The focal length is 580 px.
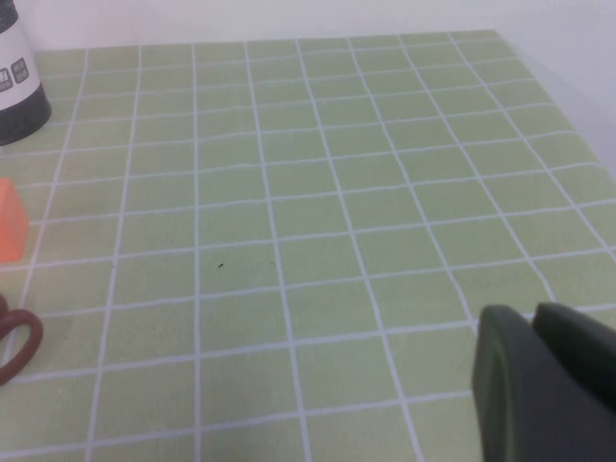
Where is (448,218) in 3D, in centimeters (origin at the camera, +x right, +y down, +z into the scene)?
(10.6, -1.4, 41.3)

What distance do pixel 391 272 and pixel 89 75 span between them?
0.359 meters

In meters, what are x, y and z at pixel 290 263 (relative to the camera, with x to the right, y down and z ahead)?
(-0.006, 0.017, 0.371)

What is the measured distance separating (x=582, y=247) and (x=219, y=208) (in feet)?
0.821

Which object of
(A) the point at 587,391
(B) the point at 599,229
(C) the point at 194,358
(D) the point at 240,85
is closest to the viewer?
(A) the point at 587,391

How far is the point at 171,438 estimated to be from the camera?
27.5cm

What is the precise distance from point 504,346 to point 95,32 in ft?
1.850

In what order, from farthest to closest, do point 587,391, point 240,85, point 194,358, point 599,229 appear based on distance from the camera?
point 240,85 > point 599,229 > point 194,358 > point 587,391

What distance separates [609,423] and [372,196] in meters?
0.361

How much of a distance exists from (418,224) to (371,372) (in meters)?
0.134

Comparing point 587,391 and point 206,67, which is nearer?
point 587,391

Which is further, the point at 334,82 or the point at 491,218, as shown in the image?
the point at 334,82

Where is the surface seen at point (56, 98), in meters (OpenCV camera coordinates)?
(-0.215, -0.123, 0.517)

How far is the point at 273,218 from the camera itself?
1.334ft

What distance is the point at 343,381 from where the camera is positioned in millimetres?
304

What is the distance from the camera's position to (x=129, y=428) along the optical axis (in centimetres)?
27.8

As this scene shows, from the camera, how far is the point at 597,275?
375 millimetres

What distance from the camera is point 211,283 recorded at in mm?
355

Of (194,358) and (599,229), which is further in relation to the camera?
(599,229)

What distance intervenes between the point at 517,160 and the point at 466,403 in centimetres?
24.7

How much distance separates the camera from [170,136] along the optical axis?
483 mm

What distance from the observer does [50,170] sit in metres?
0.439

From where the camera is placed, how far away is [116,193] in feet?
1.381
